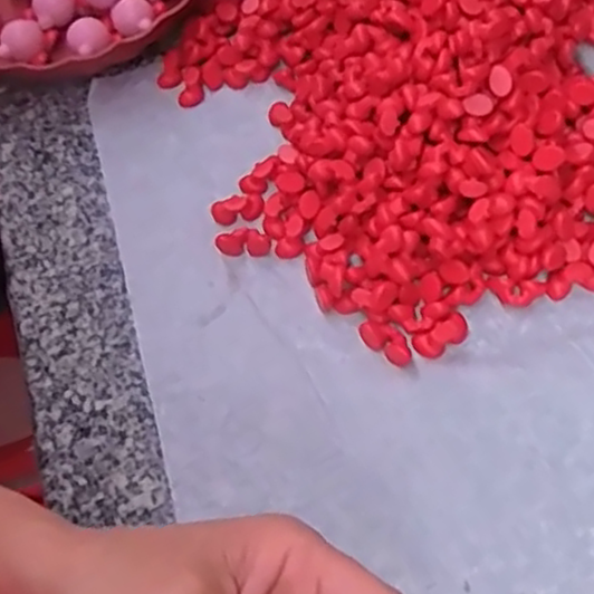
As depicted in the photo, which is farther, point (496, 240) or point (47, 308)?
point (47, 308)

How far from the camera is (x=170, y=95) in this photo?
50.8 centimetres

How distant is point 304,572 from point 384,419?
17.0 cm

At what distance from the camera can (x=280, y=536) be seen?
24.2 centimetres

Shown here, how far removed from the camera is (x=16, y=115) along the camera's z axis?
0.518 meters

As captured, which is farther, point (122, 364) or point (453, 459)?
point (122, 364)

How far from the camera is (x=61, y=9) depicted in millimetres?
522

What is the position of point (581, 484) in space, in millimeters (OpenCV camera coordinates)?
(138, 91, 380)

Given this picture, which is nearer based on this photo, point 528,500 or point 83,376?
point 528,500

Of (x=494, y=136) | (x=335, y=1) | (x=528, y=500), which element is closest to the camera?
(x=528, y=500)

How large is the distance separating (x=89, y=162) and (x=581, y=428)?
33.4 cm

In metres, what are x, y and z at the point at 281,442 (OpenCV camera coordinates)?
(-0.008, 0.075, 0.405)

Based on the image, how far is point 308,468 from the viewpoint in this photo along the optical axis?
0.397 m

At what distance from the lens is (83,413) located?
0.426m

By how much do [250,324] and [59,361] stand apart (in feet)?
0.365

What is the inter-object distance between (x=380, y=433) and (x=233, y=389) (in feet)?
0.268

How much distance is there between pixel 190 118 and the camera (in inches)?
19.77

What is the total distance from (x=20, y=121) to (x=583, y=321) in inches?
14.94

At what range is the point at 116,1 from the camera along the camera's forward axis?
51.6 cm

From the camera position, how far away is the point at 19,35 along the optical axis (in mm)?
522

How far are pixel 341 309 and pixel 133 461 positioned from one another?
0.450ft

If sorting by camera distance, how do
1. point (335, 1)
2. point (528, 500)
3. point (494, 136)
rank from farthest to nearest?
point (335, 1)
point (494, 136)
point (528, 500)

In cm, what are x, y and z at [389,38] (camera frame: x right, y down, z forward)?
(5.6, -15.6, 45.4)
